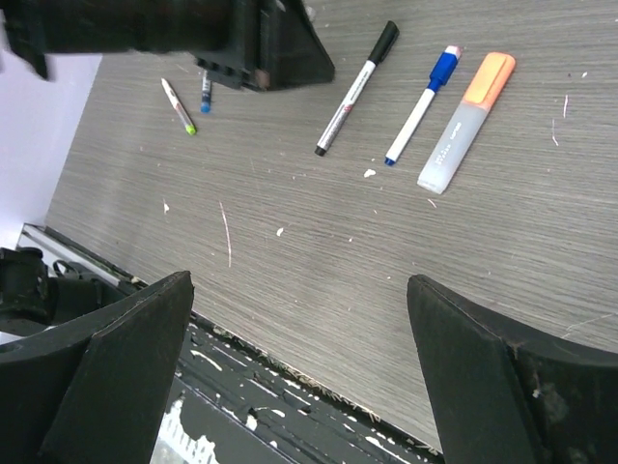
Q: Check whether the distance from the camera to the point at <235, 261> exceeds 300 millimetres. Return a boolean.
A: True
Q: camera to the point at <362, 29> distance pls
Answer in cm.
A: 38 centimetres.
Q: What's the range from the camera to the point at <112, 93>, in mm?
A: 628 millimetres.
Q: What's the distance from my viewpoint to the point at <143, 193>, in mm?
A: 524 millimetres.
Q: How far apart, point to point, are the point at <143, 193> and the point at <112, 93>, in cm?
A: 23 centimetres.
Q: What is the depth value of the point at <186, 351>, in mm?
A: 420 millimetres.
